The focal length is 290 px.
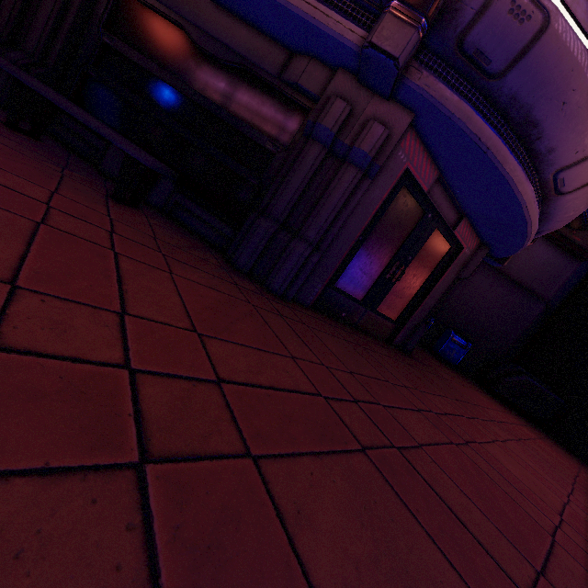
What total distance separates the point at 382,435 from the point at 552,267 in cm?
1315

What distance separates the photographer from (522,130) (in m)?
3.63

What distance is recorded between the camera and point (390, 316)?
20.6 ft

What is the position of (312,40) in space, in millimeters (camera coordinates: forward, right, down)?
(3670, 235, -3160)

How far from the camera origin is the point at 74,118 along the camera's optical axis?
15.5ft

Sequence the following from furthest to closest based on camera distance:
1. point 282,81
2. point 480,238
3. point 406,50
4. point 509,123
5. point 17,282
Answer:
point 480,238
point 282,81
point 509,123
point 406,50
point 17,282

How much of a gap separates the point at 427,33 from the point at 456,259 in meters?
4.17

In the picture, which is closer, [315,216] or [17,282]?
[17,282]

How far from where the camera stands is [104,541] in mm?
695

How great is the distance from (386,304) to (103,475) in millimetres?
5696

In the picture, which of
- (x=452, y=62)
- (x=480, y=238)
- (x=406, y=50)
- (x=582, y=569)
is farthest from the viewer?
(x=480, y=238)

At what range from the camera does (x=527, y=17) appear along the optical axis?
292 centimetres

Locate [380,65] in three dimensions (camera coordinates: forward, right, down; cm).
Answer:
(326, 96, -253)

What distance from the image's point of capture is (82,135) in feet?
15.1

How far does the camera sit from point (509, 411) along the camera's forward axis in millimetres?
9500

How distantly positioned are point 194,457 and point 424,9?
4.30m

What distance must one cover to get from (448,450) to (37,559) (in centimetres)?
299

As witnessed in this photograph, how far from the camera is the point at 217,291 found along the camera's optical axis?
278 cm

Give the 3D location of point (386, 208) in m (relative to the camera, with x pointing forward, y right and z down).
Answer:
(4.64, 1.46, -1.35)

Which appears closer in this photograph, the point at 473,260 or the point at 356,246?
the point at 356,246

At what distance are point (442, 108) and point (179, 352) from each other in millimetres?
3849

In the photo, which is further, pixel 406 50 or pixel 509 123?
pixel 509 123

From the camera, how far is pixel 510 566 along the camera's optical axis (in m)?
1.62
